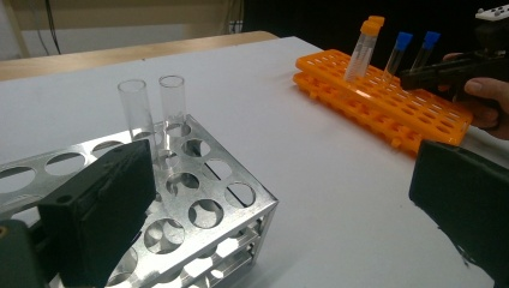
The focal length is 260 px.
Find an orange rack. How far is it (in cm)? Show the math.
Pixel: (408, 117)
Edge pixels: (297, 67), (460, 141)
Span in pixels = sqrt((460 - 297)^2 + (141 - 67)^2) = 179 px
Actual span ≈ 23.4 cm
Depth = focal length * actual span / span in pixels = 260 * 23.4 / 179 = 34.0 cm
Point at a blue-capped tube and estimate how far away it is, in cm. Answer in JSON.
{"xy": [431, 36], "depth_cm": 34.5}
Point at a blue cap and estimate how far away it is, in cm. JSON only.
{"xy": [403, 39], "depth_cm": 32.8}
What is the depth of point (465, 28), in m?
0.823
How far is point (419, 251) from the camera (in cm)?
23.4
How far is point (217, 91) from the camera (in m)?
0.384
